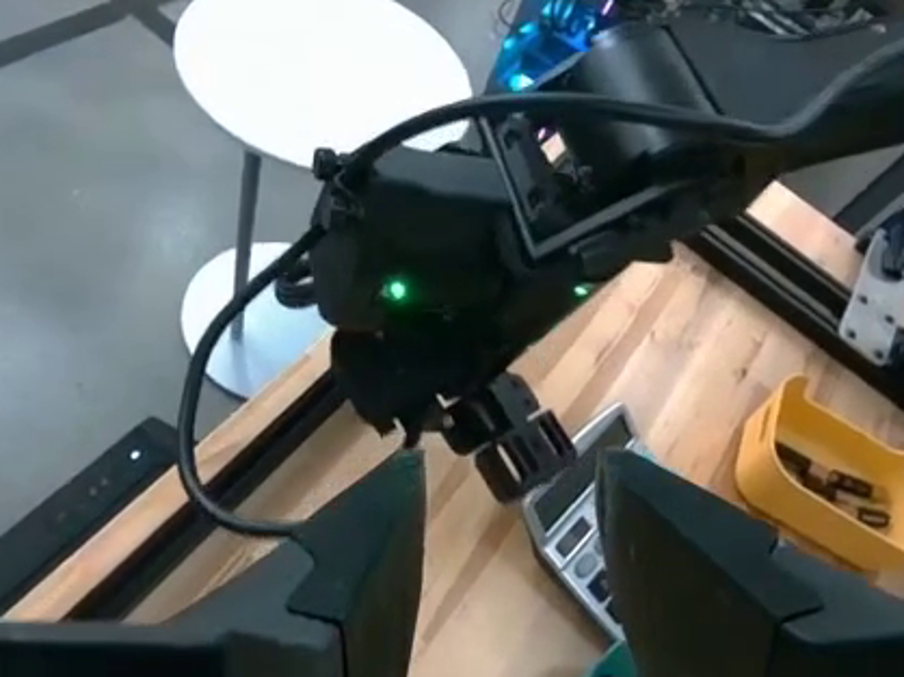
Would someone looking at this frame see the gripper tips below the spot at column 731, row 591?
No.
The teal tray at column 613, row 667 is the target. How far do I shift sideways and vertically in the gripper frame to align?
The sideways and vertical offset from the gripper's axis to the teal tray at column 613, row 667 is 8 centimeters to the right and 26 centimeters down.
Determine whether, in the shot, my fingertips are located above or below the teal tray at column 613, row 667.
In the shot, the fingertips are above the teal tray at column 613, row 667.
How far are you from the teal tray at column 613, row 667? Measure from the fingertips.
The distance from the fingertips to the teal tray is 36 centimeters.
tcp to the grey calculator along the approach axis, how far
To be level with the grey calculator, the gripper must still advance 29 centimeters.
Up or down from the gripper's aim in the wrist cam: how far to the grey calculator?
In the wrist view, the vertical jog that puts the tool tip in line with the grey calculator is 18 centimeters down.
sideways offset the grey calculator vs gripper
The TCP must translate sideways to align with the grey calculator, by 5 centimeters to the right.
